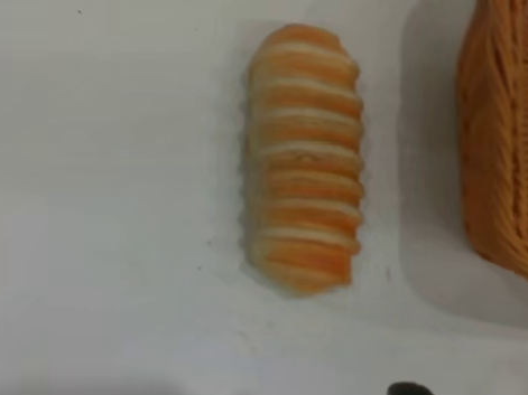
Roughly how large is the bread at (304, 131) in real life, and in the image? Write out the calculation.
True size ≈ 14.7 cm
Edges: (303, 25), (307, 293)
Size in the image = sqrt((307 - 303)^2 + (293 - 25)^2) = 268 px
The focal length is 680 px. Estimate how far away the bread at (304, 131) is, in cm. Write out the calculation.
Distance from the camera = focal length * true size / size in the image = 680 * 14.7 / 268 = 37.3 cm
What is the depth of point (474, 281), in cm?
40.3
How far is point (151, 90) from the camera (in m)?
0.38
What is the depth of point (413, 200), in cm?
40.5
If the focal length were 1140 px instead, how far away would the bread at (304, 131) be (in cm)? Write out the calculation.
Distance from the camera = focal length * true size / size in the image = 1140 * 14.7 / 268 = 62.5 cm
